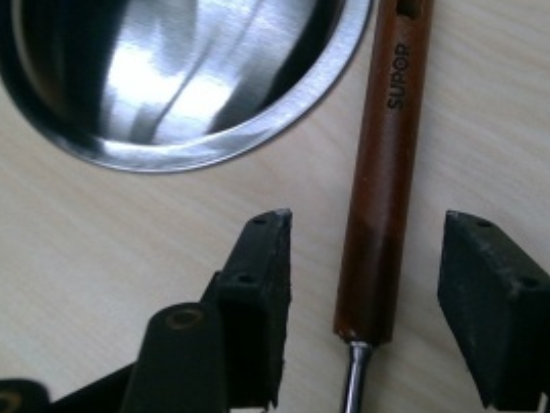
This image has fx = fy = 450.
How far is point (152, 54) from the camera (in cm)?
16.3
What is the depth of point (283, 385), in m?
0.140
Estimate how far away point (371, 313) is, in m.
0.110
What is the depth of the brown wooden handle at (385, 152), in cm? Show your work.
Real span ≈ 1.7 cm
Edge pixels: (357, 149), (414, 156)
Span in pixels = √((414 - 357)² + (156 - 149)²) = 57 px
Distance from the camera = focal length × real span / span in pixels = 450 × 1.7 / 57 = 13.4 cm
